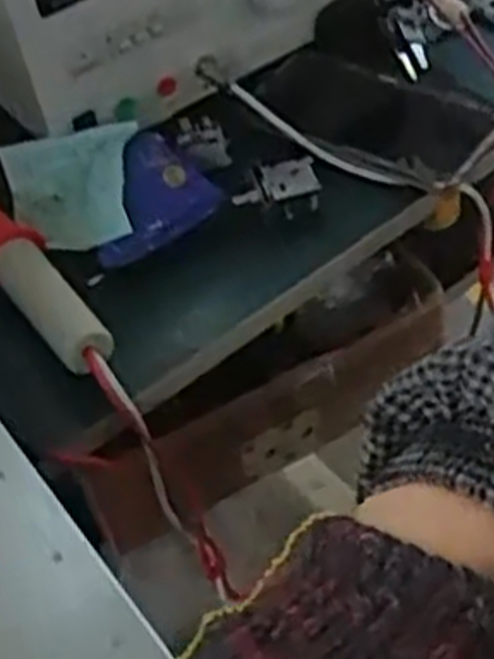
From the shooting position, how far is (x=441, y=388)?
0.320m

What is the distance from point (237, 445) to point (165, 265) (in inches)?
5.34

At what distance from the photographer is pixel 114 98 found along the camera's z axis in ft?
2.347

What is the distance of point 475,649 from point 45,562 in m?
0.483

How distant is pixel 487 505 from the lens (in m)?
0.296

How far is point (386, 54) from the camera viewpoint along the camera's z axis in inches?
31.52

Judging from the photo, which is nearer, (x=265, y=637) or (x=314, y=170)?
(x=265, y=637)

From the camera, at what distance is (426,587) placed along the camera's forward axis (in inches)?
10.89

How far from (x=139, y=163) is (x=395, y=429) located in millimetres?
379

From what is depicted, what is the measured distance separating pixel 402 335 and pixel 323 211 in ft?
0.386

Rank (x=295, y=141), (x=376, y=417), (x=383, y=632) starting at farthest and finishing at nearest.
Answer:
(x=295, y=141)
(x=376, y=417)
(x=383, y=632)

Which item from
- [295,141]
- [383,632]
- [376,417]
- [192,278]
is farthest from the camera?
[295,141]

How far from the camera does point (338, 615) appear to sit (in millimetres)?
283

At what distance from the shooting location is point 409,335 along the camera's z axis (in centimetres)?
74.3

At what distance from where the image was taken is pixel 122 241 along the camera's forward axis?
2.179ft

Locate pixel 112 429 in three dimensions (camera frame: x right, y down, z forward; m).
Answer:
(-0.075, 0.056, 0.617)

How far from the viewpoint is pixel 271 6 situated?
74.1 centimetres

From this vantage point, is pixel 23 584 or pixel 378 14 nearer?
pixel 23 584

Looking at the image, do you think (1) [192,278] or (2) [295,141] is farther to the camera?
(2) [295,141]

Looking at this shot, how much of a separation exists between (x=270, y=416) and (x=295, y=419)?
0.024 metres

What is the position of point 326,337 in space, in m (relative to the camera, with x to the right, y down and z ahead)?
(0.052, 0.005, 0.713)

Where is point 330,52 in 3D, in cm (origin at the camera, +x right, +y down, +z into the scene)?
(6.0, -20.0, 77.5)

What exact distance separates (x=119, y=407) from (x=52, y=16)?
23.8 centimetres
